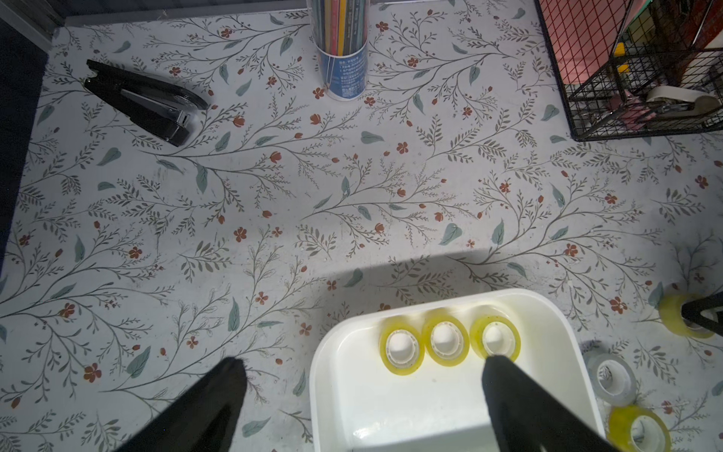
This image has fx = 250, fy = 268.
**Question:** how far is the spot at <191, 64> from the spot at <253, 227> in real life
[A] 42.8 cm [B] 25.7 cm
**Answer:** B

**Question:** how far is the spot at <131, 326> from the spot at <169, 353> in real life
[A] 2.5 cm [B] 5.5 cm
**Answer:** B

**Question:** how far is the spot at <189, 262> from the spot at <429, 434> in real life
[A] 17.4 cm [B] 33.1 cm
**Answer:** B

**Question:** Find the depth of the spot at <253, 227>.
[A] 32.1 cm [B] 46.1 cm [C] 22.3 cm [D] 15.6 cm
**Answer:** A

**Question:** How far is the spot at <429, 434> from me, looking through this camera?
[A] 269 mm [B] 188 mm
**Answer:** A

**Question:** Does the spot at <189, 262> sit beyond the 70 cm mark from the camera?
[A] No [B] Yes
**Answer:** A

